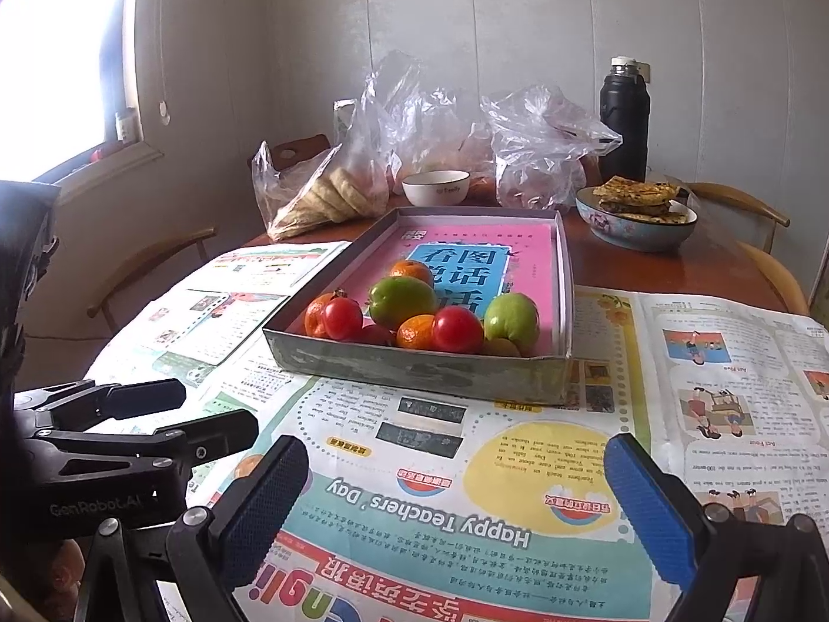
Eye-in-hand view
What's the depth to the shallow grey box? Answer in cm. Roughly is fine. Answer: 22cm.
Does the green fruit at (512, 318) fit in 5cm of space side to side? Answer yes or no. Answer: Yes.
Do you know how wide the red tomato at (457, 328) is? Answer in cm. Roughly is fine. Answer: 3cm.
So how far away from us is the green fruit at (512, 318) in this picture? Answer in cm. Roughly is fine. Answer: 23cm.
depth of the orange at (414, 334)
Answer in cm. Roughly is fine. Answer: 23cm.
